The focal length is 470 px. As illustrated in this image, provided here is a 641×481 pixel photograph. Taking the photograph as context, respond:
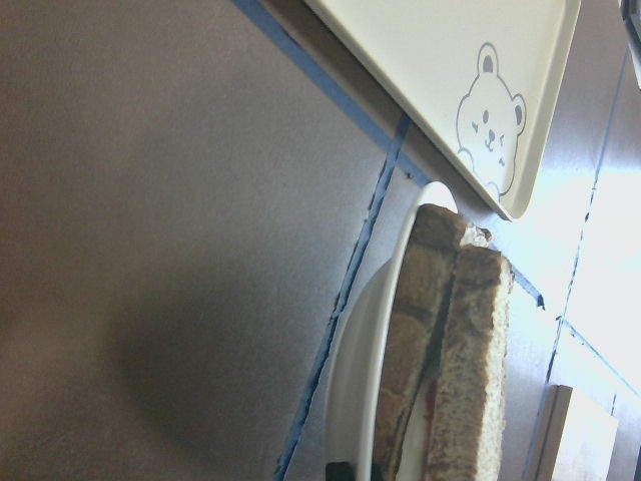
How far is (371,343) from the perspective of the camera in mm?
150

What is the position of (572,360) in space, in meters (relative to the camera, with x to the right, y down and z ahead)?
(0.318, 0.148, 0.587)

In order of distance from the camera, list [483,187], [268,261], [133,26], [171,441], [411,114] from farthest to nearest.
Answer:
[483,187]
[411,114]
[268,261]
[171,441]
[133,26]

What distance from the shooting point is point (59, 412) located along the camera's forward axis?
0.160 meters

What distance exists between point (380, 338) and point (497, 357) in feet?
0.117

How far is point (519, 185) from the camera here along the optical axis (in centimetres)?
40.9

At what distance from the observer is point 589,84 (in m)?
0.522

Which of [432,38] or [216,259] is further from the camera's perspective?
[432,38]

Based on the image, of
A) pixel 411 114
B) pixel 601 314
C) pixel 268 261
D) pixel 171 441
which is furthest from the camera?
pixel 601 314

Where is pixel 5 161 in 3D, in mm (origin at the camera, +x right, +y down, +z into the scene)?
(-97, -25, 142)

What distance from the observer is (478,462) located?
0.419ft

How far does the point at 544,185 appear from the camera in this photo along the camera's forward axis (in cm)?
45.6

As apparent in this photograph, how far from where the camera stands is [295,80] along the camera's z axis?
22.0 cm

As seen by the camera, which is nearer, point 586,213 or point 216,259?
point 216,259

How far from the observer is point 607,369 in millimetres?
729

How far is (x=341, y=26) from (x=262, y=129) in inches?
2.48

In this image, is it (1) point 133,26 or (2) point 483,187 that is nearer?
(1) point 133,26

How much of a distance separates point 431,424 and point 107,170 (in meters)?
0.136

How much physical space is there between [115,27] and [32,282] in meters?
0.091

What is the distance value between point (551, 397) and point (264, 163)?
1.626ft

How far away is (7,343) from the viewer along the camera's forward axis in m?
0.147

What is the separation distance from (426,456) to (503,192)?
0.302 m

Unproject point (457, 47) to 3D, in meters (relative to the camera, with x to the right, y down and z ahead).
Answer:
(0.092, -0.133, 0.316)
